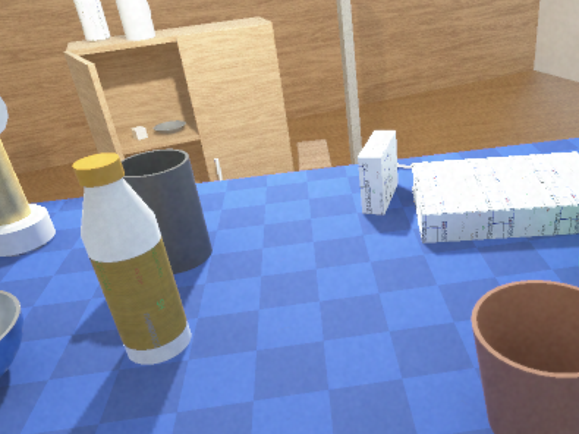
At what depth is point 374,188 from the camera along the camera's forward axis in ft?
1.949

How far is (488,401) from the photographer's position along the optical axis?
308 millimetres

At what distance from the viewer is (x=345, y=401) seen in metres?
0.368

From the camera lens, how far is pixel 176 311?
435 mm

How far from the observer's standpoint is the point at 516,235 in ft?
1.711

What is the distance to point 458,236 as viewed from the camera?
531 millimetres

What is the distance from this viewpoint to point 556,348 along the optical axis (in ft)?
1.082

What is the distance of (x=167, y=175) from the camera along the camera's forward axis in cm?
51.5
